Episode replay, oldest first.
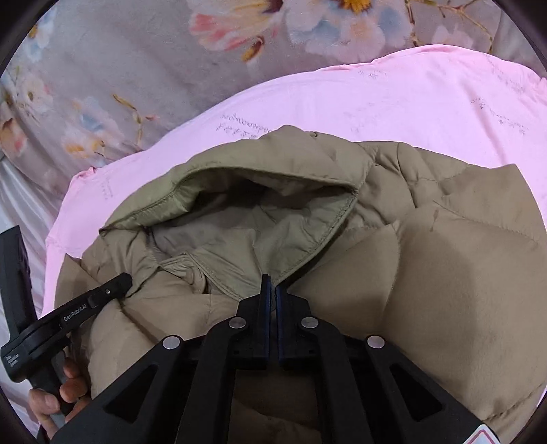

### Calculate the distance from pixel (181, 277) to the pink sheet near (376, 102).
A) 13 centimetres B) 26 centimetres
B

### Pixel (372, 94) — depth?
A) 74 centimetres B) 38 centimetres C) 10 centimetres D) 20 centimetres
D

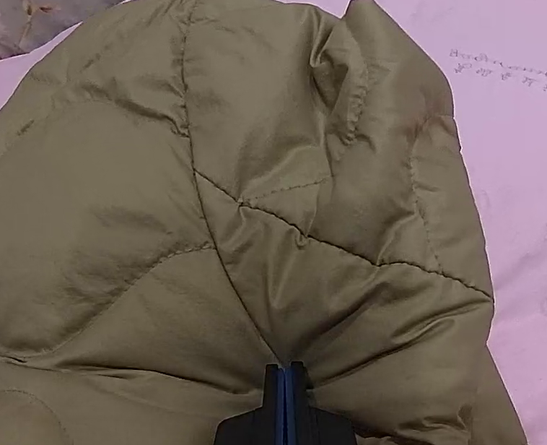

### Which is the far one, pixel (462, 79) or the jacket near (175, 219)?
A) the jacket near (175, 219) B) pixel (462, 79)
B

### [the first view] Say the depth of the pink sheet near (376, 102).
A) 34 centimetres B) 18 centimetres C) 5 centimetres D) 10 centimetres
B

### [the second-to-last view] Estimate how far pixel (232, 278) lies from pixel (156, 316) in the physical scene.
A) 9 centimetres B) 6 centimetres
B

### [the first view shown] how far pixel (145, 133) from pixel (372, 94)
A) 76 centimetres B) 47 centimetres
B

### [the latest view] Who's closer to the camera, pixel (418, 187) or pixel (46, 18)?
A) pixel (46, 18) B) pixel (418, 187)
B

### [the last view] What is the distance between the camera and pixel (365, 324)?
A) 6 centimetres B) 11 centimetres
B

